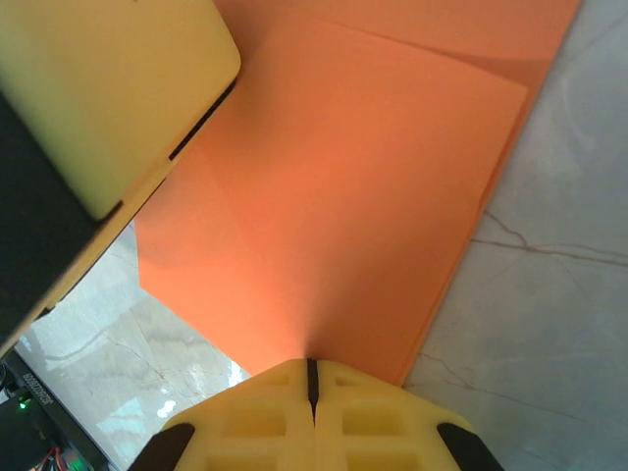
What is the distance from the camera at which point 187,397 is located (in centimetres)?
14.9

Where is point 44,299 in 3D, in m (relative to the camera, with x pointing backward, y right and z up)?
(-0.042, -0.029, -0.007)

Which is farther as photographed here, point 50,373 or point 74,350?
point 50,373

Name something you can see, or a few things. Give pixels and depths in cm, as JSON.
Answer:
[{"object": "paper", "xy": [334, 196], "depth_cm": 7.2}]

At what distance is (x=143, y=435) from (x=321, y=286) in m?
0.18

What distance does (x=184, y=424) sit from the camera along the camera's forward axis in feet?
0.21

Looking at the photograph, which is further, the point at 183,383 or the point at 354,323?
the point at 183,383

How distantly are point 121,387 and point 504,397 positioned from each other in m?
0.19

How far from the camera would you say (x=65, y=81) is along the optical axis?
0.04 metres

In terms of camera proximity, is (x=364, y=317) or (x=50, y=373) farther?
(x=50, y=373)

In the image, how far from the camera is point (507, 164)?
0.05 metres

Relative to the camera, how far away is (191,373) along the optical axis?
138 millimetres

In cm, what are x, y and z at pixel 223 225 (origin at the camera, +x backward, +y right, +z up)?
(-9.5, -2.1, 0.3)

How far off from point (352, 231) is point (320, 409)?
32mm

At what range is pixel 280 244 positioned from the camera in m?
0.09

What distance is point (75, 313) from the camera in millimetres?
200

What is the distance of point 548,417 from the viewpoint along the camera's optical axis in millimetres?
62
